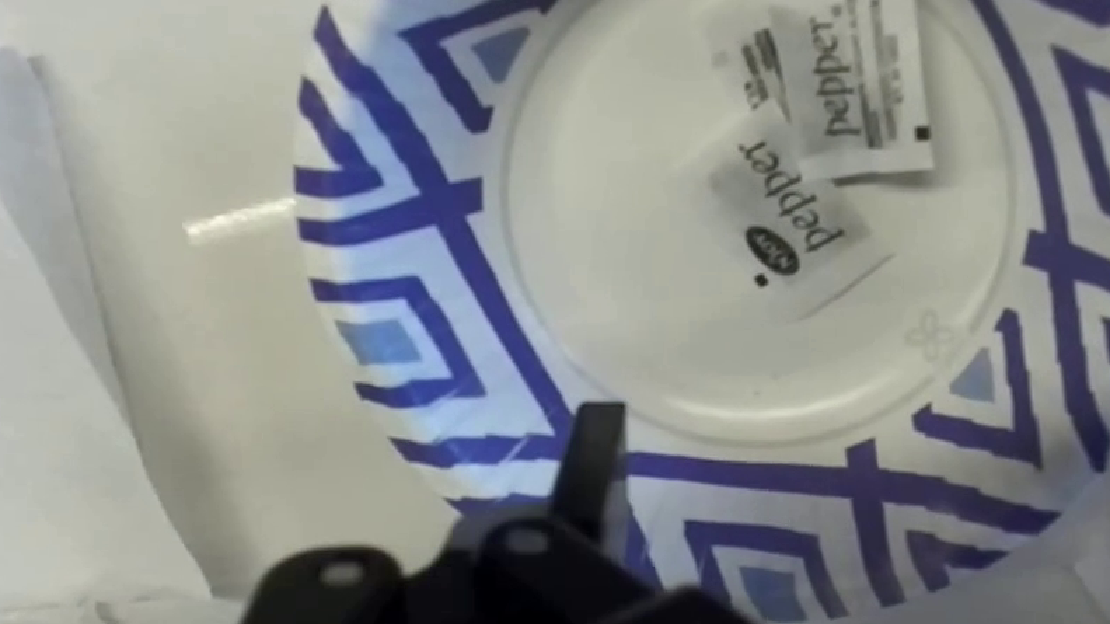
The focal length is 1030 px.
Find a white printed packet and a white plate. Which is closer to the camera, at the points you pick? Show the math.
White printed packet: pixel (840, 6), depth ~ 17.7 cm
White plate: pixel (871, 441), depth ~ 20.4 cm
Comparison: 17.7 < 20.4
Closer: white printed packet
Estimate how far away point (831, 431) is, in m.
0.21
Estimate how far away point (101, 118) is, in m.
0.21
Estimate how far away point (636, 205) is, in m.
0.20
